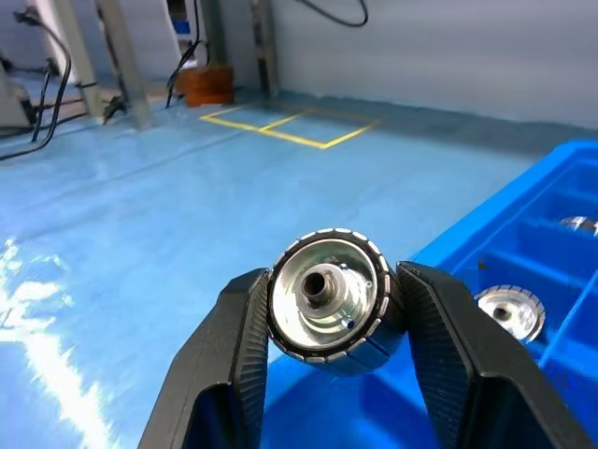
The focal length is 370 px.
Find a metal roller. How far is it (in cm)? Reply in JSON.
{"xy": [334, 309], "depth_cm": 9.3}
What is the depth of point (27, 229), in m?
0.412
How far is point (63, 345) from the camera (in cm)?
27.0
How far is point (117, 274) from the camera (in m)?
0.339
